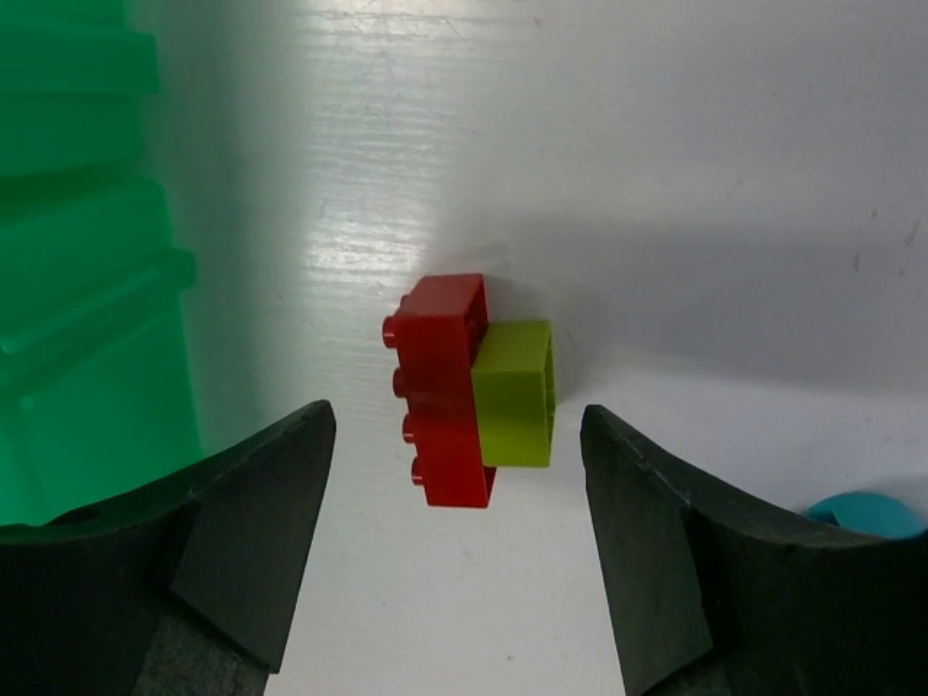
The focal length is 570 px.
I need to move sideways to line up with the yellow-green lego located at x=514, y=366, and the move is 1.5 cm to the right.
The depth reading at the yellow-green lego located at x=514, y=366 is 15.0 cm.
